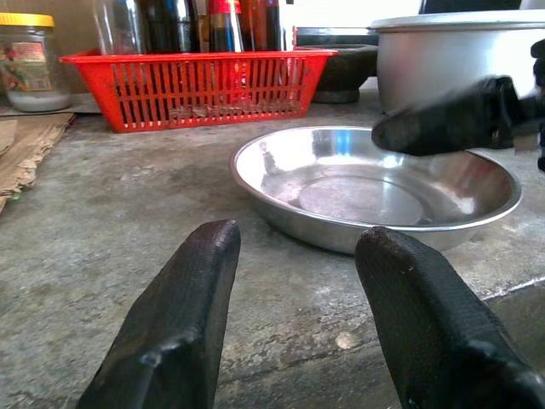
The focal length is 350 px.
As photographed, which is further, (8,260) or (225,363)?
(8,260)

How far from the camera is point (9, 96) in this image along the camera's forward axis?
1.429 ft

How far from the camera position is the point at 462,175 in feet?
0.748

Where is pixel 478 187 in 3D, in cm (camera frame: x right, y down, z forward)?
(12.5, -1.1, 21.2)

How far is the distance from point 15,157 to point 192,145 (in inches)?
5.76

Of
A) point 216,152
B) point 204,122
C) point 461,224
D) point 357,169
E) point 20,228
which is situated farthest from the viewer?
point 204,122

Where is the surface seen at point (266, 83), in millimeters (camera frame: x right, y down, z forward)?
(-12, -144, 410)

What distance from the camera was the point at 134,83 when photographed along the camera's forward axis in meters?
0.356

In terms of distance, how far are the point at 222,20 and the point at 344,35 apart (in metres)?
0.332

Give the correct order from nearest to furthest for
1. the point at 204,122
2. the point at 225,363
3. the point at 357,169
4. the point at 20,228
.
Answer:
the point at 225,363 → the point at 20,228 → the point at 357,169 → the point at 204,122

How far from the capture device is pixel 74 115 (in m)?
0.448

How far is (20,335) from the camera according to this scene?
0.419ft

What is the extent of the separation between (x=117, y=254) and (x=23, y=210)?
9.5 cm

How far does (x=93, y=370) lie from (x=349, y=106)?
488mm

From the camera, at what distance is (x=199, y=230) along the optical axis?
0.097 m

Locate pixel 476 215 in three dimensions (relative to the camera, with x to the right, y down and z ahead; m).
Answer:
(0.114, 0.006, 0.196)

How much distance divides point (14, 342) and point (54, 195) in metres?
0.140

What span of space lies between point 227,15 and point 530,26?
12.09 inches

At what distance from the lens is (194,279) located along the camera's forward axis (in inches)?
2.70

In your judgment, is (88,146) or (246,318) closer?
(246,318)

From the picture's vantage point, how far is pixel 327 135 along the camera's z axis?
27.7cm

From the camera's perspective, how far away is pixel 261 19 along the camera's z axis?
0.404 m

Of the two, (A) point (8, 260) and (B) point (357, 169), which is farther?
(B) point (357, 169)
